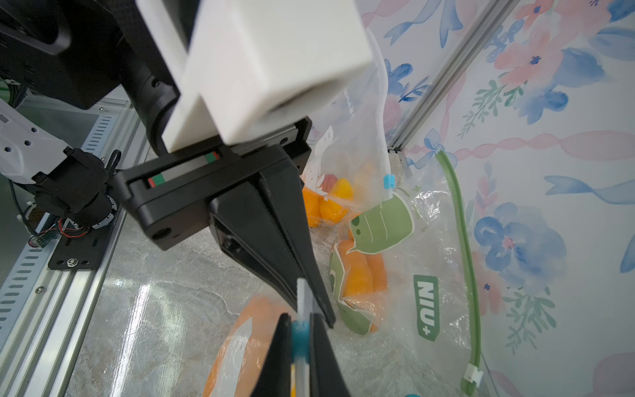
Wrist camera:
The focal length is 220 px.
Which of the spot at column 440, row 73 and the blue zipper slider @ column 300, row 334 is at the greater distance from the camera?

The farther one is the spot at column 440, row 73.

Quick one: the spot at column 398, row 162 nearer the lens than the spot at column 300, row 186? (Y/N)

N

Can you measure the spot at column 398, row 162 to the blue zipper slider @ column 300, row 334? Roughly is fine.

The distance is about 70 cm.

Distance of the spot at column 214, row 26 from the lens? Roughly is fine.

I'd say 4 cm.

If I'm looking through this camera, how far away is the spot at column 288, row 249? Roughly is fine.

It's 11 cm away.

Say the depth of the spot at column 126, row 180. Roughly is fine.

Somewhere near 9 cm.

